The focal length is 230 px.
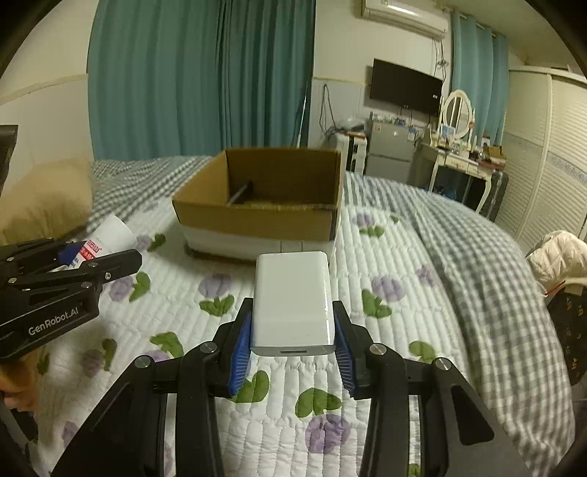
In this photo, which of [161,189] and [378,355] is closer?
[378,355]

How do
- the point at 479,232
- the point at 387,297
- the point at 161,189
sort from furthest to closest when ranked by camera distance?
the point at 161,189 → the point at 479,232 → the point at 387,297

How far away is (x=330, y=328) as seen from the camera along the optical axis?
0.308 feet

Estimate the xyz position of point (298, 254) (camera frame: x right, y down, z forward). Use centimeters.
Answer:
(0.3, 0.4, 12.0)

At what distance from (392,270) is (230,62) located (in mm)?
2453

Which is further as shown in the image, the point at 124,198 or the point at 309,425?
the point at 124,198

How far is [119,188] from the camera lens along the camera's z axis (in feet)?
1.409

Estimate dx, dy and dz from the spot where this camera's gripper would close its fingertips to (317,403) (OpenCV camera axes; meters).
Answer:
(0.023, 0.116, 0.052)

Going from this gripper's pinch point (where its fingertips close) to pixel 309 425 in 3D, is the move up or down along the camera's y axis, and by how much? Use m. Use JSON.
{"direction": "down", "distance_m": 0.130}

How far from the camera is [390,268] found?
0.304m

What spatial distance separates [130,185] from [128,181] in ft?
0.147

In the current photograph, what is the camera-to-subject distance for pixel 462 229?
348 mm

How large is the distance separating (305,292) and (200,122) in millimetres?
2090

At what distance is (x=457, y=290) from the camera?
0.243m

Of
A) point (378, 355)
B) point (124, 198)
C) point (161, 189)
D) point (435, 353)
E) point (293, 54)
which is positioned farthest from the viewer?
point (293, 54)

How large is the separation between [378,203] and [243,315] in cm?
43.7

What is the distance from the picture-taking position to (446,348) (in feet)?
0.645

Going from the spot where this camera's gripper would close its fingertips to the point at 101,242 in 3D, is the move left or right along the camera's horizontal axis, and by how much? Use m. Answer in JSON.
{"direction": "left", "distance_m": 0.137}

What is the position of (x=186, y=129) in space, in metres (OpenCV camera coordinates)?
(-0.846, -0.929, 1.485)

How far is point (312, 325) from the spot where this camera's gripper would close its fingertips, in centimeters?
3.5

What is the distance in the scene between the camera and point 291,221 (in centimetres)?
25.8

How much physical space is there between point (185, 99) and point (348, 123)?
52.87 inches

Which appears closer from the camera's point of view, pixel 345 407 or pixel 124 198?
pixel 345 407

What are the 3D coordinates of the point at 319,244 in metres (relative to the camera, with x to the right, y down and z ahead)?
(0.033, -0.002, 0.278)

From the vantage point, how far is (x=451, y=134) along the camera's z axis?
163.1cm

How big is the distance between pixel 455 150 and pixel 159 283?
2.312m

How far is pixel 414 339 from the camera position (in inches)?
8.39
